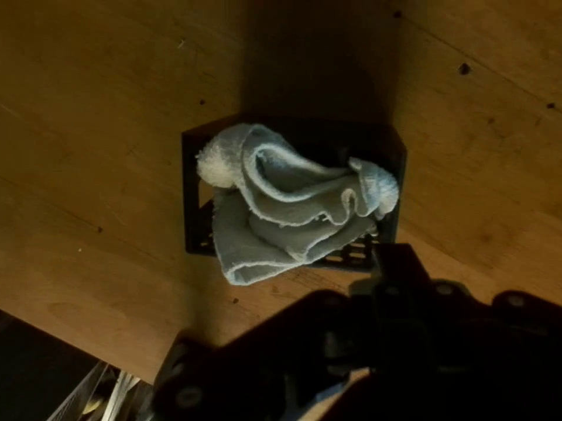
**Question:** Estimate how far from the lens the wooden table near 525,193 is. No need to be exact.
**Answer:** ~14 in

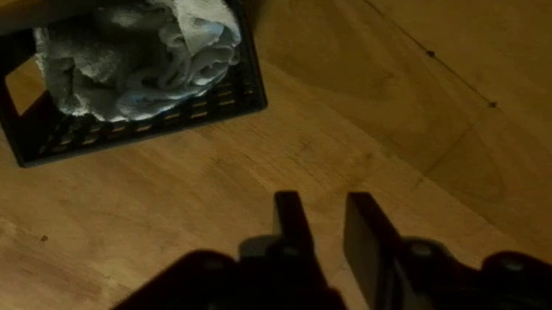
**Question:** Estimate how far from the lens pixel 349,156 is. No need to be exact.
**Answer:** ~17 in

